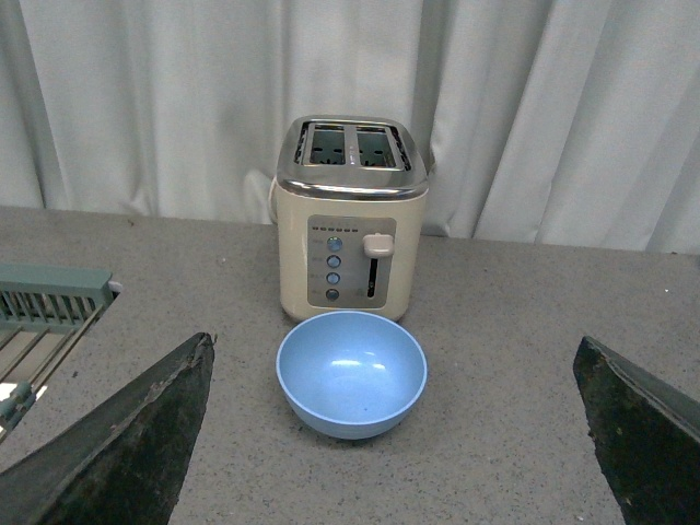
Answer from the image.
What's the distance to the pale green rack @ (44, 312) from the camera position? Answer in mm.
576 mm.

How far apart are the point at (84, 49) and the pale green rack @ (44, 312) in real space, point to point? Answer in mm.
351 mm.

Could you estimate how far the point at (20, 422) is from the camera? Answer in mm.
380 mm.

